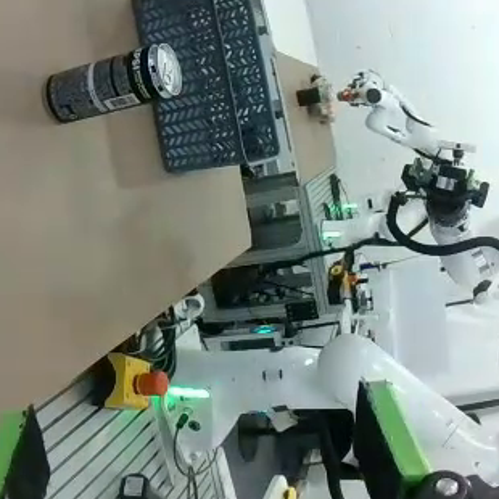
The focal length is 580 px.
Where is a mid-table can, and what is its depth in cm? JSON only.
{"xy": [118, 79], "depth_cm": 55.1}
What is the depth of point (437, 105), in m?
4.085
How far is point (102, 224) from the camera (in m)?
0.672
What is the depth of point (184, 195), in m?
0.899
